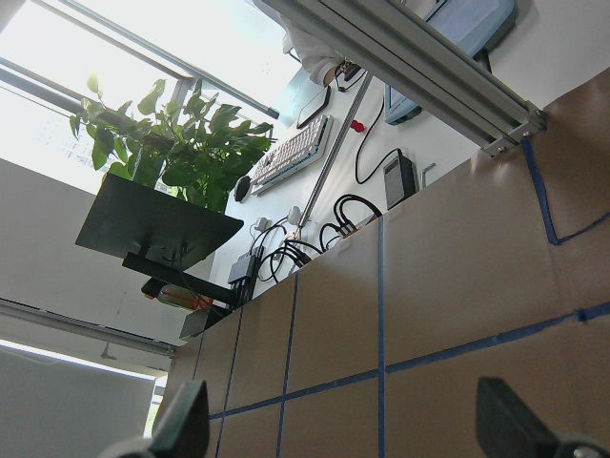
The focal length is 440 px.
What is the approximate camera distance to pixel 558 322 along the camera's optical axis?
39.0 cm

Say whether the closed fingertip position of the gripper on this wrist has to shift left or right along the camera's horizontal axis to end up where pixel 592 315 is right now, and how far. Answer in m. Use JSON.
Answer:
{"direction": "right", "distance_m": 0.226}

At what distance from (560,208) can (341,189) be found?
586 mm

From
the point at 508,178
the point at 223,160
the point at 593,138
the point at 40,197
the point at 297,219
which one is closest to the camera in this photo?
the point at 593,138

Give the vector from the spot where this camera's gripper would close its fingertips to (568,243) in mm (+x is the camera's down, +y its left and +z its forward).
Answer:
(-44, -230, 249)

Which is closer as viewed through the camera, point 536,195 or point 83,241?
point 536,195

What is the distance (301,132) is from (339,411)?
854mm

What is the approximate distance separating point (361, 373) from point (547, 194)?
0.317 meters

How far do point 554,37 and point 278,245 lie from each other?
735 mm

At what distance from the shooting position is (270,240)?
122.6 cm

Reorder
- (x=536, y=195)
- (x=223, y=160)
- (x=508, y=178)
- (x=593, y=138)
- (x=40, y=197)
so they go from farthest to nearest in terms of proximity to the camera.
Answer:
(x=223, y=160)
(x=40, y=197)
(x=508, y=178)
(x=536, y=195)
(x=593, y=138)

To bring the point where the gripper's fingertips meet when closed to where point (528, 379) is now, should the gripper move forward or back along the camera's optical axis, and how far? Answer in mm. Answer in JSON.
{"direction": "forward", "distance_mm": 233}

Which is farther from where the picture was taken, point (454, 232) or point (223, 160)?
point (223, 160)

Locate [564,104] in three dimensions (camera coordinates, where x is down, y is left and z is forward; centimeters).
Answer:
(-13.1, -27.1, 46.5)

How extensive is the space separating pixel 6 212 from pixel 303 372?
2.269 meters

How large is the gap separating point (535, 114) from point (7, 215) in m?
2.582

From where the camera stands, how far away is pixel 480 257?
0.491 metres

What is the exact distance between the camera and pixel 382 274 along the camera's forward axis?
2.059 ft

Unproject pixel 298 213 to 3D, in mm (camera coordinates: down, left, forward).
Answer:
(-40, 21, 1116)

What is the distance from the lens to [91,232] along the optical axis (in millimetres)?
1161

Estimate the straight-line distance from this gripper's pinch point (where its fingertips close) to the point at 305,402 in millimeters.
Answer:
552

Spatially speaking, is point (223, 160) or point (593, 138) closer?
point (593, 138)

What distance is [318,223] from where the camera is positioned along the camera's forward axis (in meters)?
1.017

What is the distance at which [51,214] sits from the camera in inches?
96.08

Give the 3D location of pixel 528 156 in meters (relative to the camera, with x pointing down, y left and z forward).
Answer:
(-0.079, -0.239, 0.479)

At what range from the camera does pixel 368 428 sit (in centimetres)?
54.0

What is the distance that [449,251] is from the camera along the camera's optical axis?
21.00 inches
